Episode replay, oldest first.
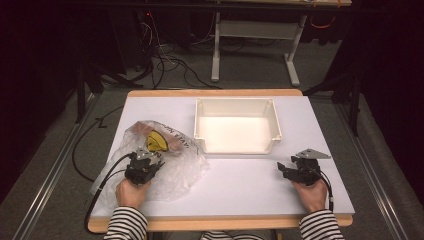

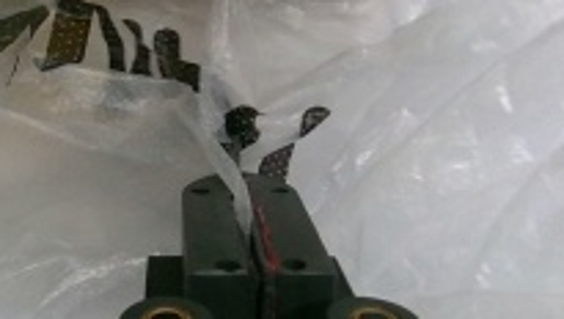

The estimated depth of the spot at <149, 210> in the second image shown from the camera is 0.16 m.
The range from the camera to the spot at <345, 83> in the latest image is 0.17 m.
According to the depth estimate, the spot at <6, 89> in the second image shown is 0.15 m from the camera.
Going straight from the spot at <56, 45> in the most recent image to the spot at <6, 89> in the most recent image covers 0.02 m.
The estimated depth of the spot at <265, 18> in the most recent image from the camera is 0.17 m.
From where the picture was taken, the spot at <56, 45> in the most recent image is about 0.15 m away.
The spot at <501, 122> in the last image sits 0.19 m from the camera.
